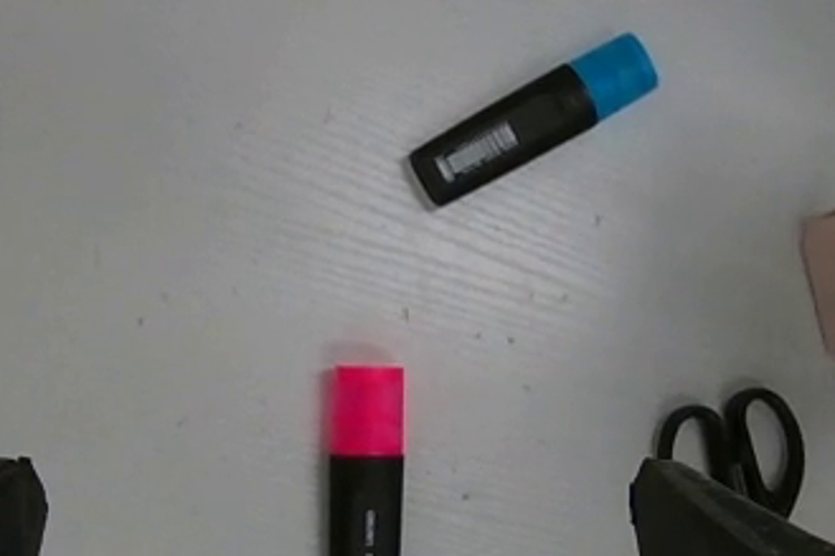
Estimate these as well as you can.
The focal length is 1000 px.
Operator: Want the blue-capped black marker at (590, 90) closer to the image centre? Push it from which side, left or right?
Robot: right
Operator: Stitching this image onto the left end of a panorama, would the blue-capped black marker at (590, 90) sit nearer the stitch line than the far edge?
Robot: yes
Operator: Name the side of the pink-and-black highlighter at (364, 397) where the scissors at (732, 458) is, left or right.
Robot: right
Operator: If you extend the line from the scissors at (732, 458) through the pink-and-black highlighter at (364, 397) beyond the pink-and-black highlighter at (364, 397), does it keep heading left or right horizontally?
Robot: left
